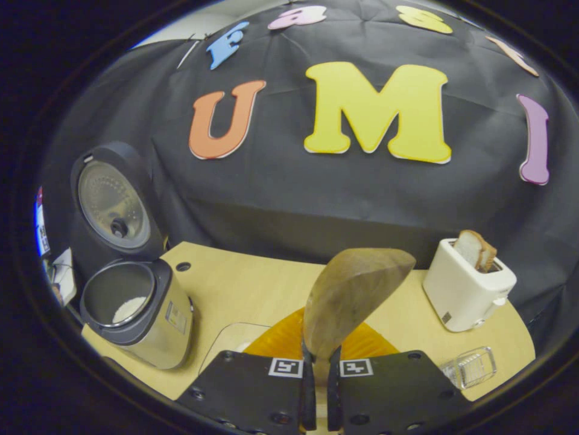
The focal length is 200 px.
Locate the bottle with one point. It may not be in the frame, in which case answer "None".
None

